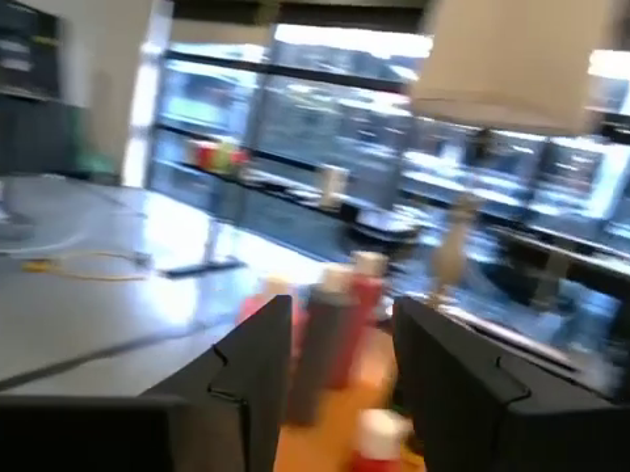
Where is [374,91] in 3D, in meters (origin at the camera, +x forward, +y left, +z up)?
(3.667, -0.508, 1.242)

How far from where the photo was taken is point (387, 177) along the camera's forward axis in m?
3.664

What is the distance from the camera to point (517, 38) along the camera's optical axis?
20.21 inches

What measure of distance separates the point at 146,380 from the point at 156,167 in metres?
3.563

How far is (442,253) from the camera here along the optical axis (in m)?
0.667

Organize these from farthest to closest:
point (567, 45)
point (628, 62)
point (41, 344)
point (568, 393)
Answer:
point (628, 62)
point (41, 344)
point (567, 45)
point (568, 393)

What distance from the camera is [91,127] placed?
453.8cm

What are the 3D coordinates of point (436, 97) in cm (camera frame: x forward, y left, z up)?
(56.4, -15.9, 18.2)

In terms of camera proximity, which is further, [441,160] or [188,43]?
[188,43]

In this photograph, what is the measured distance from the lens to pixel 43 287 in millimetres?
2249

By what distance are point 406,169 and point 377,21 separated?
4.138ft

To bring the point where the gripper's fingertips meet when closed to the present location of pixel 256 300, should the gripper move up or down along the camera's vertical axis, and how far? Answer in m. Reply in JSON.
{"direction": "down", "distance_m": 0.031}

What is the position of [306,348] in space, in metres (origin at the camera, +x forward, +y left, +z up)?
(0.401, 0.009, -0.106)

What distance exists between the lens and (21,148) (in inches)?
158.47

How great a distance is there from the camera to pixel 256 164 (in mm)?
4251

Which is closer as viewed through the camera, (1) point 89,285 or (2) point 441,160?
(1) point 89,285

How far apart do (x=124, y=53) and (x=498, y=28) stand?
4.830 metres

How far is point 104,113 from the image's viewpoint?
4.542m

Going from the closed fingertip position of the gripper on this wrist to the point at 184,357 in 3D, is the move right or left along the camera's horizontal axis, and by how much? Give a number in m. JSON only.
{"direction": "left", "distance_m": 0.625}

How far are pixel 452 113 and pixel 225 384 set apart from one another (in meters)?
0.603

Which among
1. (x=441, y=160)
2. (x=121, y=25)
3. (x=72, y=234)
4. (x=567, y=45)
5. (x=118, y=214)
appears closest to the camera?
(x=567, y=45)

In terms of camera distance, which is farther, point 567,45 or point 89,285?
point 89,285

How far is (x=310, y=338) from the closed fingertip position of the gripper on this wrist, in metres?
0.299

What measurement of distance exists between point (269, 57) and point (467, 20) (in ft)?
12.684

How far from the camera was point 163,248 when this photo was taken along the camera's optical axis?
329.8 cm

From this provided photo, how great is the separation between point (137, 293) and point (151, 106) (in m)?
2.950

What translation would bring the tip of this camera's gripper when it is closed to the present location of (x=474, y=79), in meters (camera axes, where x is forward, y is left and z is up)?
(0.416, -0.188, 0.212)
